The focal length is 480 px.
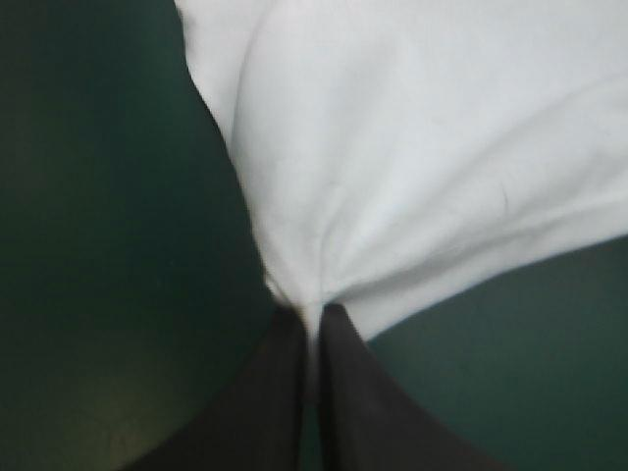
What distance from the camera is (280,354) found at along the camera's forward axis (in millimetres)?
91

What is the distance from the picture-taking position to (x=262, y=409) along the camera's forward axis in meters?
0.07

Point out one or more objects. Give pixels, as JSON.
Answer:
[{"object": "T-shirt", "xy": [423, 148]}]

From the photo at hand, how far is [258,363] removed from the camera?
0.09 meters

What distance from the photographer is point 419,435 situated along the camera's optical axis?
0.07 metres

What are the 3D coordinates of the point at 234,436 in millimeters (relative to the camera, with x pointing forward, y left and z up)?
(66, 10, -30)

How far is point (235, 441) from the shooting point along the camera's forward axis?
65mm

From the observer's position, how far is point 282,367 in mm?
87

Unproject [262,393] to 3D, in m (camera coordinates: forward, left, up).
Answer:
(0.078, 0.008, -0.029)

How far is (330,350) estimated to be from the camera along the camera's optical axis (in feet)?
0.30

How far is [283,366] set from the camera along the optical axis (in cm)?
8.7

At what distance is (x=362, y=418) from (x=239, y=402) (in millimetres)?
19
